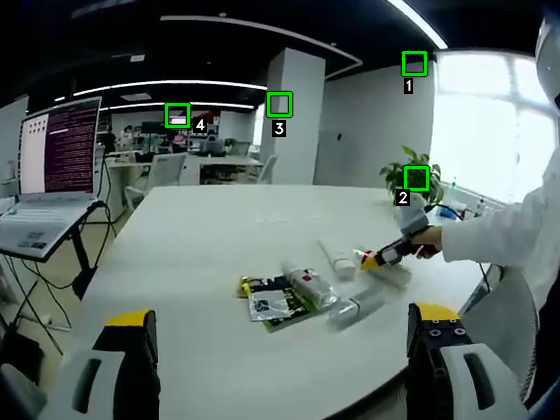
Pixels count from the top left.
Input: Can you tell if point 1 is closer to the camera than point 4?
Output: yes
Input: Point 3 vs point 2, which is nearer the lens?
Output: point 2
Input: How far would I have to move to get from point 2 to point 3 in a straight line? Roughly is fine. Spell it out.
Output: two hundred fifty-five centimetres
